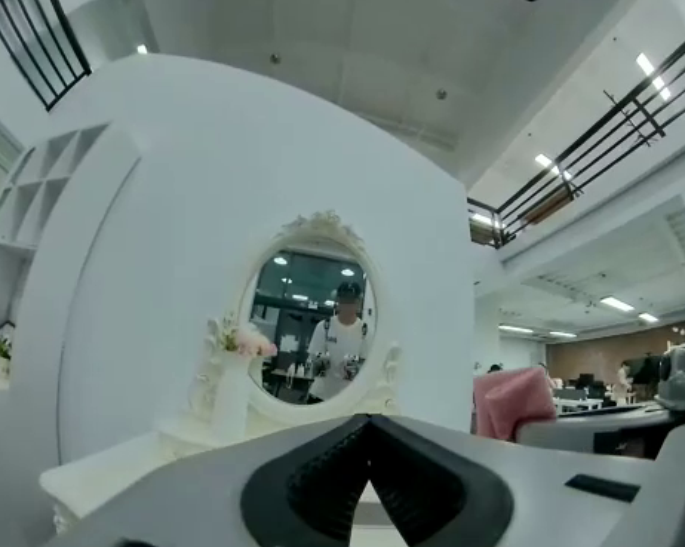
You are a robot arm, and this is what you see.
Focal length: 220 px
Operator: How far are pixel (349, 119) and pixel (524, 202) from each other (metres)? Format: JSON
Robot: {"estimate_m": 3.00}
Operator: How far is pixel (473, 196) from pixel (418, 160) (metres)? Format: JSON
Robot: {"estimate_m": 4.65}
Operator: Could you estimate how far pixel (473, 196) is from the camera (metres)? Format: JSON
Robot: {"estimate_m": 4.69}
Operator: Pixel (349, 119) closer than 3 m to the lens? Format: JSON
Robot: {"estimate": true}
Operator: How much further away from here is pixel (418, 160) than pixel (337, 365) (metres)? Format: JSON
Robot: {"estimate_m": 0.39}
Operator: What depth does the camera see pixel (524, 202) at (metres)? Format: JSON
Robot: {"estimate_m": 2.64}
